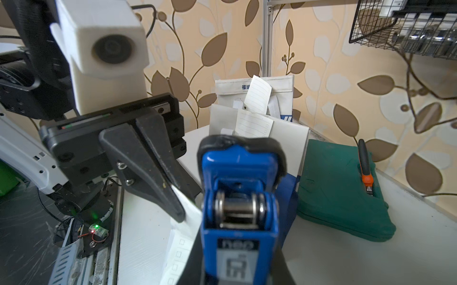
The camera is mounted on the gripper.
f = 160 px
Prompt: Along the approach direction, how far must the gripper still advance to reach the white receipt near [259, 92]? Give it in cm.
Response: 32.3

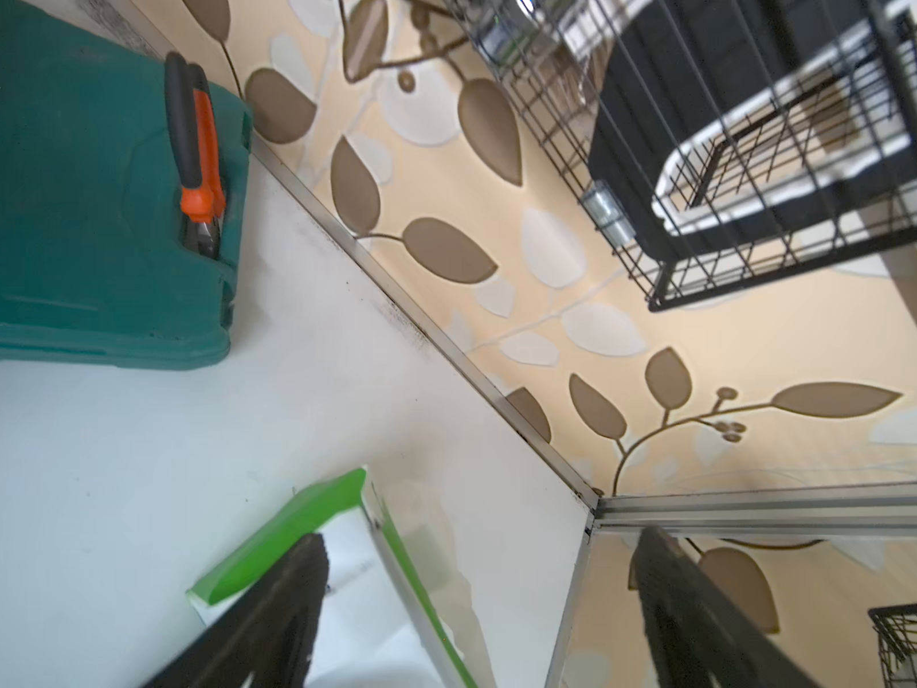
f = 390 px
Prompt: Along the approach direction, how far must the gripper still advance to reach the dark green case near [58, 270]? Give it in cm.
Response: 18.1

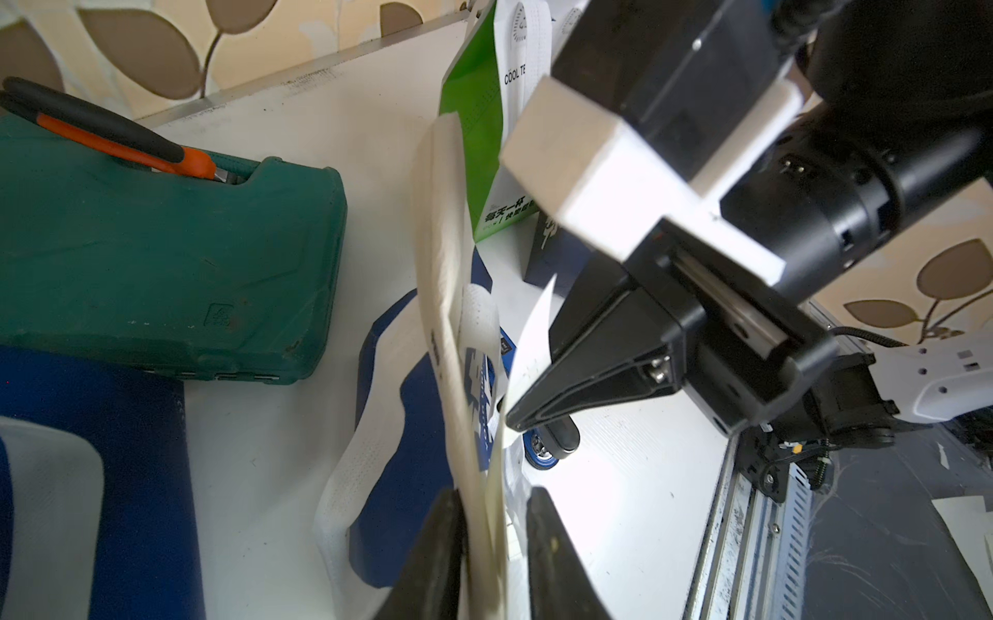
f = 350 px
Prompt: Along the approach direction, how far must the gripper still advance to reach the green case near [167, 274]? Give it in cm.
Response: 17.3

